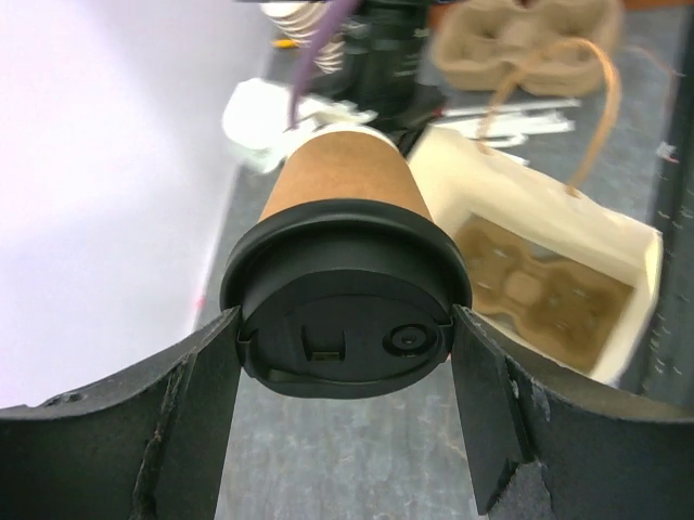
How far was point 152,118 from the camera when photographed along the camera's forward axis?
2.342ft

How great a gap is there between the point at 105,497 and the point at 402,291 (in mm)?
87

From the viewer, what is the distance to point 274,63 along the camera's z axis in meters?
0.871

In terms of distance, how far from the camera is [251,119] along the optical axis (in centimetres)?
22.9

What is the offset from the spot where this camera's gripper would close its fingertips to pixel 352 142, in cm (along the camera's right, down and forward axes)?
(0.2, -6.8, 2.6)

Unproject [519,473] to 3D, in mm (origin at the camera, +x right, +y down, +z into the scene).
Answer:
(35, 44, 87)

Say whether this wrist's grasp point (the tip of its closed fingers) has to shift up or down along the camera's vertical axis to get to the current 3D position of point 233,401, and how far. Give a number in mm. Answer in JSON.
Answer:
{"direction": "down", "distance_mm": 24}

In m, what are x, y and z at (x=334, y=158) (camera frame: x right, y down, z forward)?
(-0.007, -0.039, 0.162)

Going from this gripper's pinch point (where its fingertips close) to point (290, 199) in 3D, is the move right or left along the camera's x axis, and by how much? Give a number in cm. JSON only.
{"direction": "left", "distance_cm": 2.0}

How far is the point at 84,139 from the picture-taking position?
2.073 ft

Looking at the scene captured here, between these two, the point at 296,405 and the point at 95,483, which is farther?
the point at 296,405

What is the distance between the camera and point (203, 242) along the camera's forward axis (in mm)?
839

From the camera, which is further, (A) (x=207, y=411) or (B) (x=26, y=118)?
(B) (x=26, y=118)

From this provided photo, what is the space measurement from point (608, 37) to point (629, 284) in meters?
0.276

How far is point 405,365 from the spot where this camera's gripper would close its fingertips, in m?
0.029

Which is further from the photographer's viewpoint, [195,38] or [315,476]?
[195,38]

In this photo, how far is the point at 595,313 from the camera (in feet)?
1.524

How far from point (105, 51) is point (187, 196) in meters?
0.260

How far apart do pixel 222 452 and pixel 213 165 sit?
78.6 centimetres

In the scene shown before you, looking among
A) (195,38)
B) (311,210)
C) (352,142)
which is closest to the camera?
(311,210)

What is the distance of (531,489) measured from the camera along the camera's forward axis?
3.22 inches

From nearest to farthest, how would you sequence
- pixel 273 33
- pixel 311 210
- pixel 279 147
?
pixel 311 210 → pixel 279 147 → pixel 273 33

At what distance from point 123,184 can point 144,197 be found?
0.141 feet

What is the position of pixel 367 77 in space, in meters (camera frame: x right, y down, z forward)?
(0.009, -0.115, 0.264)

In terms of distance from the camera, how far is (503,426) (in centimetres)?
9.7

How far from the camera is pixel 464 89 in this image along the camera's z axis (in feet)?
1.963

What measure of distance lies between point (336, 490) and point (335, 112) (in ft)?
1.839
